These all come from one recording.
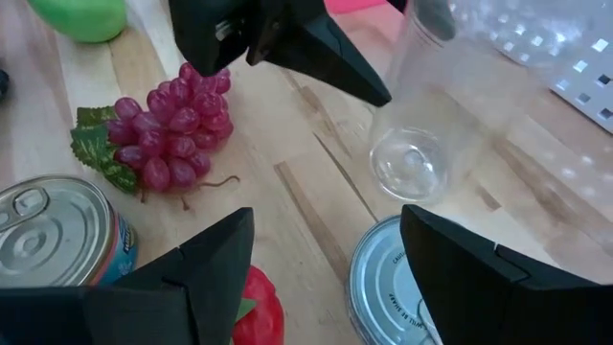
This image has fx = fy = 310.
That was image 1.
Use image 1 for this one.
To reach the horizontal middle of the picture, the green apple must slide right.
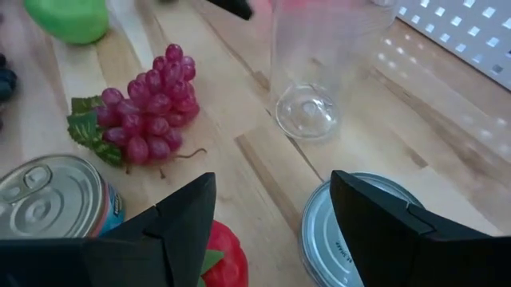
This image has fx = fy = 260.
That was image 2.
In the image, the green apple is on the left.
